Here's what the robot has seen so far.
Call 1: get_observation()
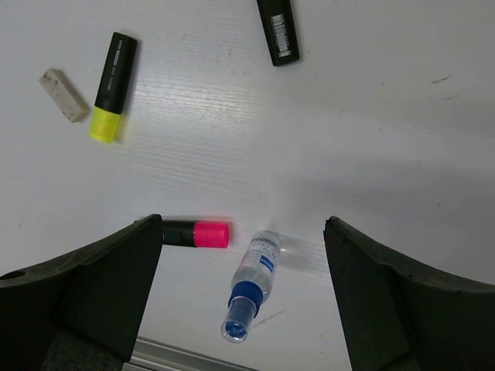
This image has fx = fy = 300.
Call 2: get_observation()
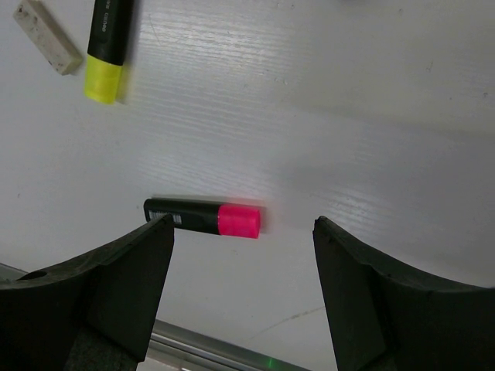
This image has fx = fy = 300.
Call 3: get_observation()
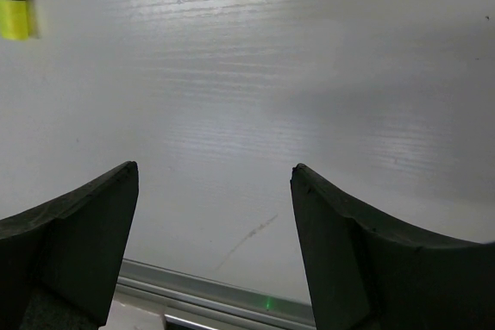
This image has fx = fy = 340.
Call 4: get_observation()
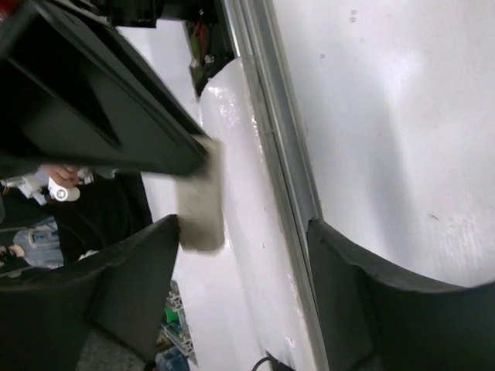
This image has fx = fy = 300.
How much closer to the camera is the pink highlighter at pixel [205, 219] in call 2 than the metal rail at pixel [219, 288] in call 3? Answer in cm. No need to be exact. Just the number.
7
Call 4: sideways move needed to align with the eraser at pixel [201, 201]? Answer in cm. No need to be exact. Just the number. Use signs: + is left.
+2
